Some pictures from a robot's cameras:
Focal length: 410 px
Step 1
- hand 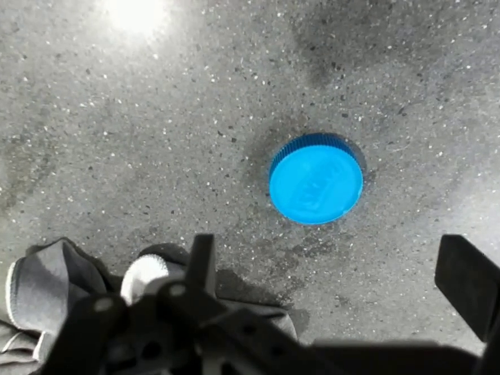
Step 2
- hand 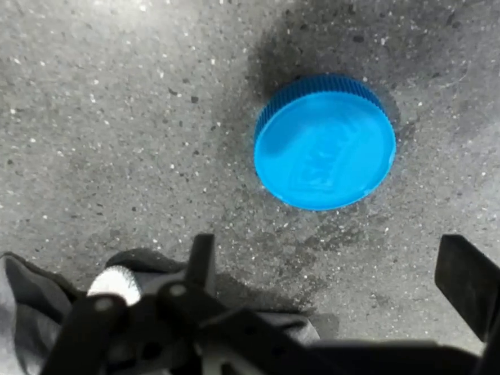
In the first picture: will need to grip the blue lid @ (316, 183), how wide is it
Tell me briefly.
Just about 0.072 m.
